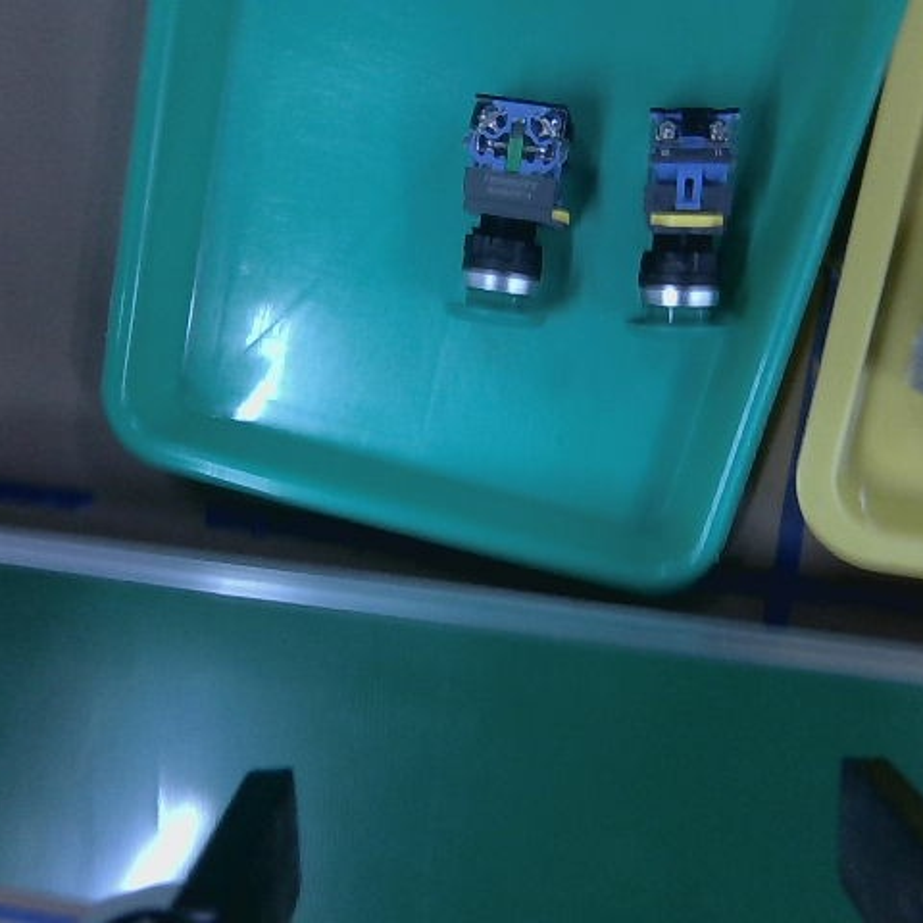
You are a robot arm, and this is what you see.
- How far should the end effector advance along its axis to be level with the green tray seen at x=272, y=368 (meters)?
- Looks like 0.218 meters.
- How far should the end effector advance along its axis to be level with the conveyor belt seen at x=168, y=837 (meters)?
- Looks like 0.180 meters.
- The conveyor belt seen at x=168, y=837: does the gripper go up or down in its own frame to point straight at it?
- The gripper should go down.
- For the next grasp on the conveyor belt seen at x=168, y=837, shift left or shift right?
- I'd say left.
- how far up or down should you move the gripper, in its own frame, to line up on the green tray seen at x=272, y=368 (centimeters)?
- It's 7.3 centimeters up in the gripper's frame.
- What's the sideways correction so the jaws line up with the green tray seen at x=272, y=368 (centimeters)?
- From here, 10.5 centimeters left.
